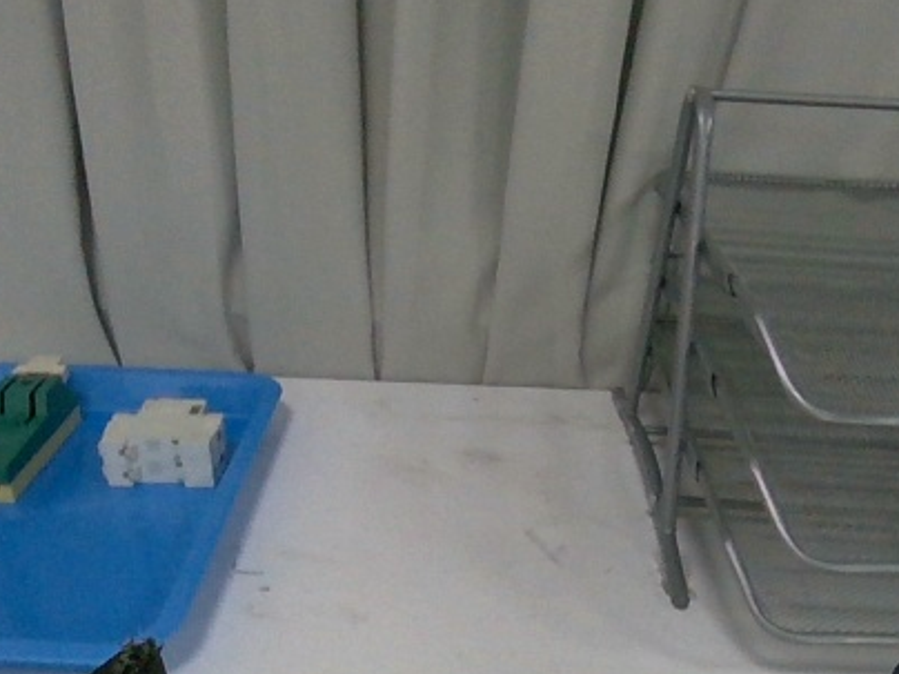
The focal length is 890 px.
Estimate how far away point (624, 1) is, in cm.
57.7
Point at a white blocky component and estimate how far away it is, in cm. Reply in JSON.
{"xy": [170, 441], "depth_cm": 57.9}
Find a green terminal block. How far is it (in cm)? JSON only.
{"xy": [36, 414], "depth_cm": 61.3}
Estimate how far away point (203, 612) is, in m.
0.51
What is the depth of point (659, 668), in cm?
48.1
